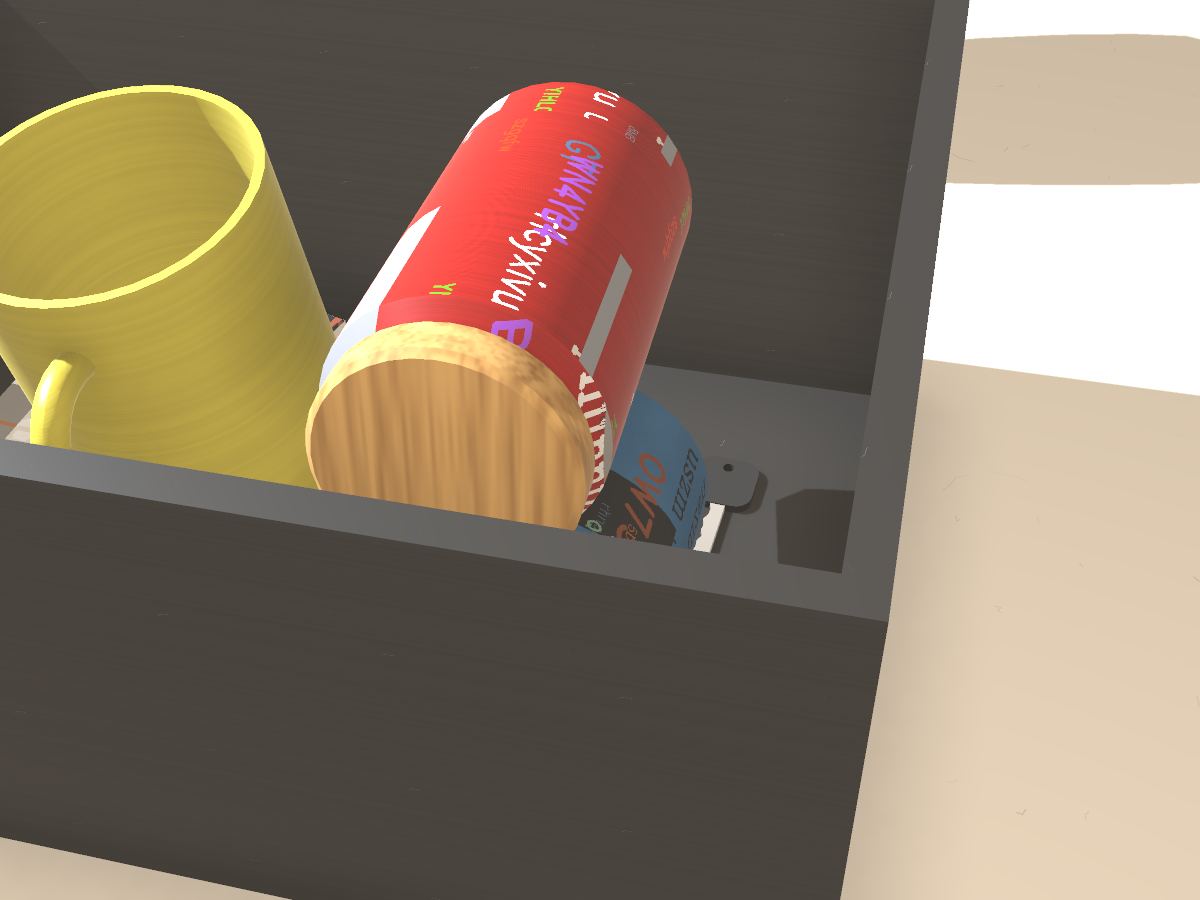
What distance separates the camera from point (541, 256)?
0.377 m

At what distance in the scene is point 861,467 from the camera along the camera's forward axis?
1.060ft

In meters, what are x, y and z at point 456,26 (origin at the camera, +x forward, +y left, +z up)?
(0.513, 0.049, 0.145)

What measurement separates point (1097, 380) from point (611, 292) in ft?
0.921

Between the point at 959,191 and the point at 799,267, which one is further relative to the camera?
the point at 959,191

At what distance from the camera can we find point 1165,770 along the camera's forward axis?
46.5 cm

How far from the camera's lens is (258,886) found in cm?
44.0

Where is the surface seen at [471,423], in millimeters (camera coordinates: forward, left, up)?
(353, 30, 6)

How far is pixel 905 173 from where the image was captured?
0.512m

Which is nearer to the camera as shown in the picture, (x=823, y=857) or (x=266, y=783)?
(x=823, y=857)

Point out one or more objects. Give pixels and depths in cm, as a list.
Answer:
- mug (181,330): 39.7 cm

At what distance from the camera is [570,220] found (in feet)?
1.296

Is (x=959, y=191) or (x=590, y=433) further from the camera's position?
(x=959, y=191)

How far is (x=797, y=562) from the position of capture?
525mm

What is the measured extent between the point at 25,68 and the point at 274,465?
228 millimetres

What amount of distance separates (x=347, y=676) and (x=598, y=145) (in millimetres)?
170

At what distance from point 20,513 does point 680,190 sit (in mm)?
216

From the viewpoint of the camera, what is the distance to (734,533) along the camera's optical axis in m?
0.535
